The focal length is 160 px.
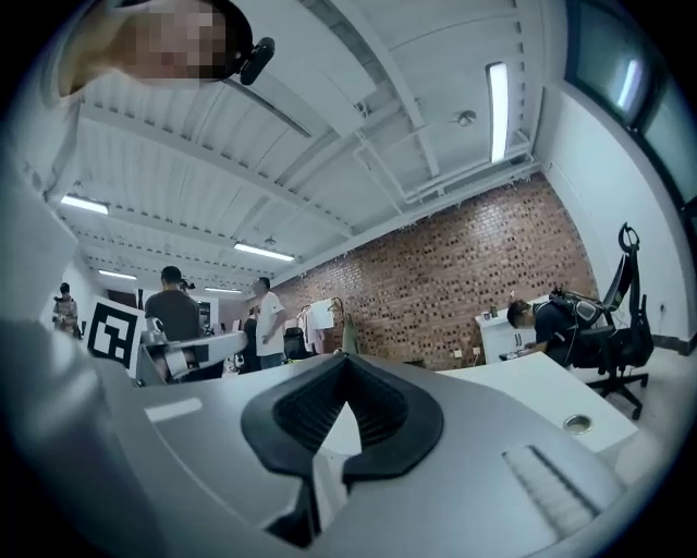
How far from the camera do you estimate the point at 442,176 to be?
5.834 feet

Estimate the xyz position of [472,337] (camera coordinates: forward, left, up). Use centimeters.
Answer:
(173.8, -156.8, -80.7)

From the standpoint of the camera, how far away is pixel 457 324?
1.871 metres

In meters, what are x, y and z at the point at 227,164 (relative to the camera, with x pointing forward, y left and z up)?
(1.338, 1.312, 1.185)

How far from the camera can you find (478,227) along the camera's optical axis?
1861mm

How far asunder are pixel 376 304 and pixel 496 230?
2057 millimetres

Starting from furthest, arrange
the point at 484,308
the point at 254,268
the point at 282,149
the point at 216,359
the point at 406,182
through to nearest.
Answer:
1. the point at 254,268
2. the point at 406,182
3. the point at 484,308
4. the point at 282,149
5. the point at 216,359

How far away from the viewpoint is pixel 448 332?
192.7 centimetres

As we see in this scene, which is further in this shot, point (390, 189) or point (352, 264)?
point (352, 264)

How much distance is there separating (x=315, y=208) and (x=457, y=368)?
9.996 ft

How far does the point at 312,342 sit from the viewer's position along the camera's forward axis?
257.9 centimetres

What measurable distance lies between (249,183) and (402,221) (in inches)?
87.49

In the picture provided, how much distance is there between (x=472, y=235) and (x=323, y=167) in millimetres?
2122

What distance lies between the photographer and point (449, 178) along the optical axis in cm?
182.5

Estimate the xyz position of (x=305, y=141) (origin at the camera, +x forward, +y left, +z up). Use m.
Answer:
(1.404, 0.448, 1.373)

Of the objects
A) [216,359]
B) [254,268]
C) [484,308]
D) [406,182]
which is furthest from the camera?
[254,268]

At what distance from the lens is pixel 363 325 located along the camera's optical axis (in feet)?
8.893

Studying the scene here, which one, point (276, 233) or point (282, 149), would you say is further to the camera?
point (276, 233)

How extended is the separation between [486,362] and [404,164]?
103.50 inches

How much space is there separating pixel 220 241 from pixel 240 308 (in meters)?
4.084

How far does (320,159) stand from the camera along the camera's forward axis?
1.688 m

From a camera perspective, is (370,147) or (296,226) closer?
(370,147)

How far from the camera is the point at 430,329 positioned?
2.071m
